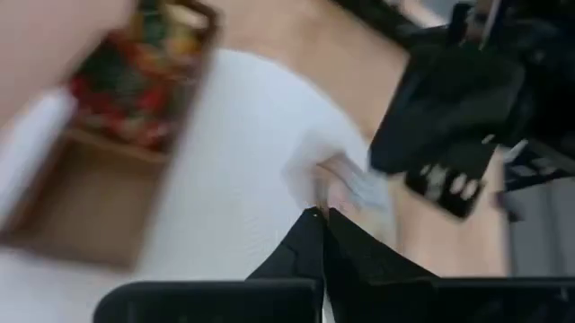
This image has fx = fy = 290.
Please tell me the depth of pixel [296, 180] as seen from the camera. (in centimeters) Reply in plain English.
I'd say 30.8 cm.
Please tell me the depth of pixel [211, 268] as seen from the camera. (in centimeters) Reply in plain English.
I'd say 24.2 cm.
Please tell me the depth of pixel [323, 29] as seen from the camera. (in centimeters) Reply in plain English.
I'd say 42.9 cm.
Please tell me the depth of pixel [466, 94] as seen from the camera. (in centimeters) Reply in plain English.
I'd say 15.0 cm.
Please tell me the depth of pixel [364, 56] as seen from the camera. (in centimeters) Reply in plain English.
I'd say 44.5 cm.
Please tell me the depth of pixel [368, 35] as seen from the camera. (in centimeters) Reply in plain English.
I'd say 47.1 cm.
